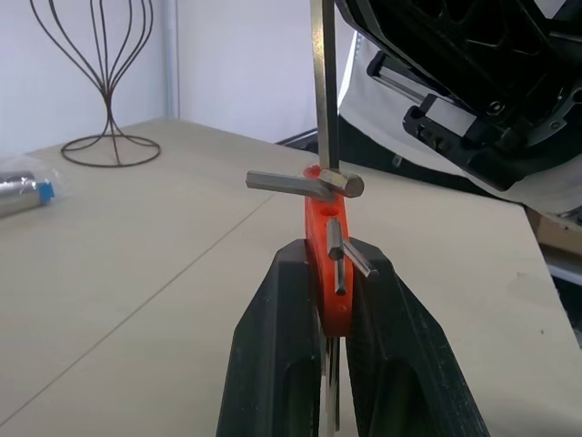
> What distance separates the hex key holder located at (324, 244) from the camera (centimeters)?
Its depth is about 7.9 centimeters.
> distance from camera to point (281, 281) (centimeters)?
I'd estimate 7.3 centimeters.
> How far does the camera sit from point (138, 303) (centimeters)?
I'd estimate 32.5 centimeters.
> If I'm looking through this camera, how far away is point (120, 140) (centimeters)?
Somewhere near 69.9 centimeters.
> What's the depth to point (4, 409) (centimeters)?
Looks like 23.0 centimeters.
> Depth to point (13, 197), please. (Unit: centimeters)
Point (13, 197) sits about 43.0 centimeters away.
